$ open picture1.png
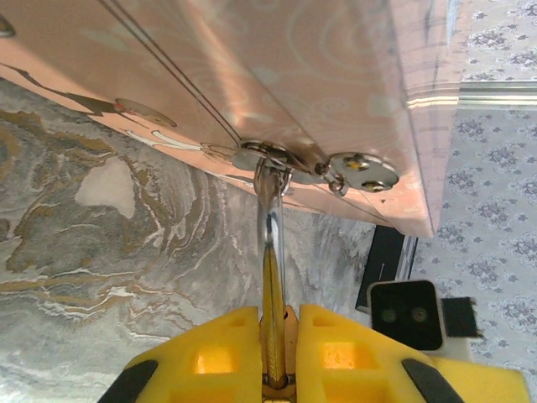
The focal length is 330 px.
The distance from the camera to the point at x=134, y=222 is 11.5 cm.
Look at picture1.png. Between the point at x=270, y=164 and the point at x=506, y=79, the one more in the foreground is the point at x=270, y=164.
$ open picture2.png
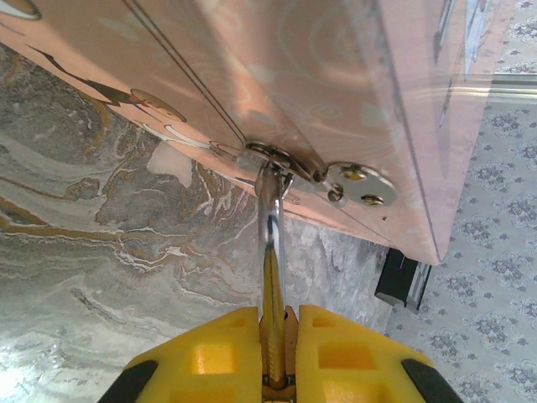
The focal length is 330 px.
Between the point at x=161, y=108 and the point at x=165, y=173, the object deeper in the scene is the point at x=165, y=173.
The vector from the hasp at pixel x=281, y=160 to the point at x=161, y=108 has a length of 3.3 cm.
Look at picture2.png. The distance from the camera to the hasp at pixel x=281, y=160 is 7.3 cm.
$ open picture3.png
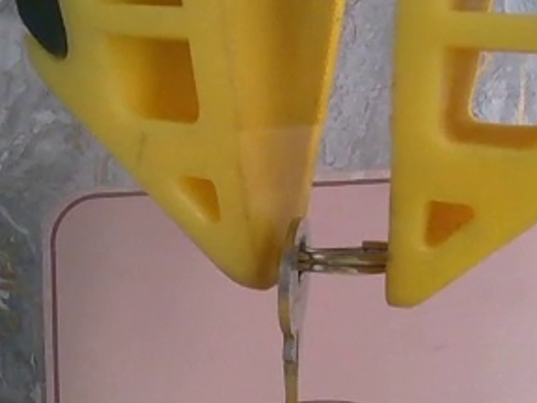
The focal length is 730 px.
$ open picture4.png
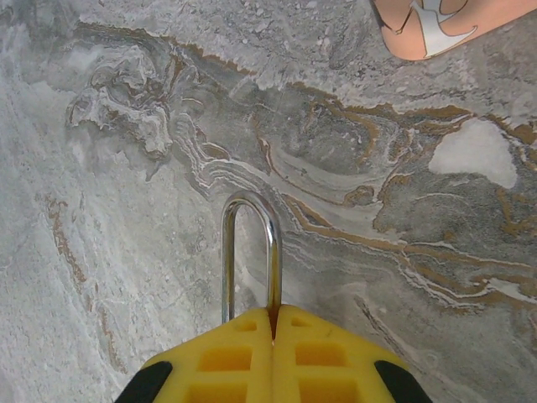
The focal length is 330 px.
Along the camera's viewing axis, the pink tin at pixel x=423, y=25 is 10.2 cm out.
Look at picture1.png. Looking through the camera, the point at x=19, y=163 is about 8.2 cm away.
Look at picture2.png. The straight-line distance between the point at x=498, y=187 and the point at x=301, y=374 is 73.7 cm.
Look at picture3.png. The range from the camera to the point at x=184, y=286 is 21.9 cm.
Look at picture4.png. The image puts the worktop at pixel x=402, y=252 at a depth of 9.7 cm.
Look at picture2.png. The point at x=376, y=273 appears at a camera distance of 43.0 cm.
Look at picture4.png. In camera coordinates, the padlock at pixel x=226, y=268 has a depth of 12.3 cm.
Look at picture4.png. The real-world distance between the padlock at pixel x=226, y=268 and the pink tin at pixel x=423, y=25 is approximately 10.5 cm.
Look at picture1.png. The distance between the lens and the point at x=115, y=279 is 11.2 cm.
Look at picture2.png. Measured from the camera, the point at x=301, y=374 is 6.1 cm away.
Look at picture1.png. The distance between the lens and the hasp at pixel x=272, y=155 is 7.2 cm.
